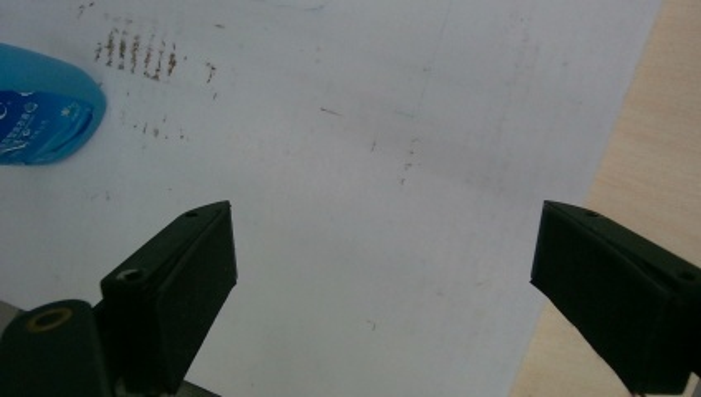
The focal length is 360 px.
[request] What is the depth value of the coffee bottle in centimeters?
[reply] Not in view
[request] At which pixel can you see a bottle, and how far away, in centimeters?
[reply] column 45, row 106, 24.1 cm
